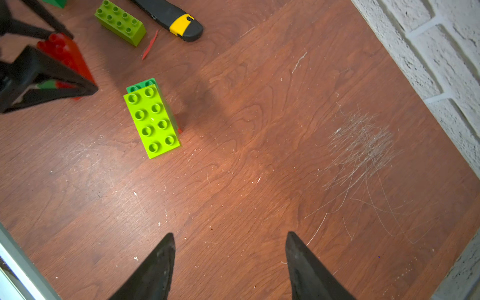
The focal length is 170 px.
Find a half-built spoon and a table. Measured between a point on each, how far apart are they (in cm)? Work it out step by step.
Half-built spoon: at (152, 121), depth ≈ 16.5 cm
Table: at (259, 168), depth ≈ 29.5 cm
Offset across the image ≈ 13.9 cm
Depth offset = 29.5 - 16.5 = 13.0 cm
Total distance = √(offset across the image² + depth offset²) = √(13.9² + 13.0²) = 19.0 cm
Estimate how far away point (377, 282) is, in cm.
31.7
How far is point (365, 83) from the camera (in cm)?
34.3
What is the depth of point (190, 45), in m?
0.29
